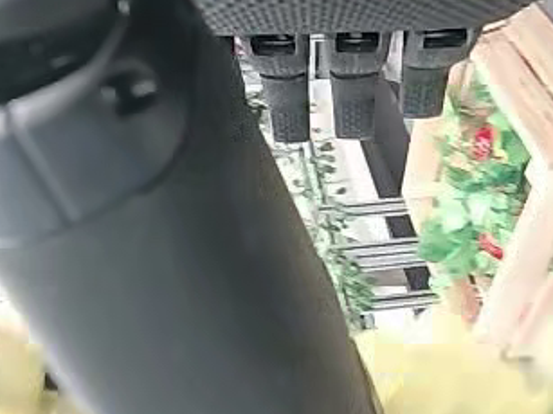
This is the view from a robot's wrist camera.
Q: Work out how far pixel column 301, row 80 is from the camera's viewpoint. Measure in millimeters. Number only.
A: 171
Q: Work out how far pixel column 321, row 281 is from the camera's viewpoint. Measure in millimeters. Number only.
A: 75
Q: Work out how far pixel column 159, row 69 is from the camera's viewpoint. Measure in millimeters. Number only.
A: 52
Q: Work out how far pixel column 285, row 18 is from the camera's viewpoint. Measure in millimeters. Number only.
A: 94
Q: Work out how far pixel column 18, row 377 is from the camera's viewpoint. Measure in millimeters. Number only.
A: 181
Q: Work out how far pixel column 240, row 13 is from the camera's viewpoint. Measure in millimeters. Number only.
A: 92
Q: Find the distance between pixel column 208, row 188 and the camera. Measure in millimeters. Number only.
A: 56
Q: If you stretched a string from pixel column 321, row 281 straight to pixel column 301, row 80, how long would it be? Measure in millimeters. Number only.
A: 109
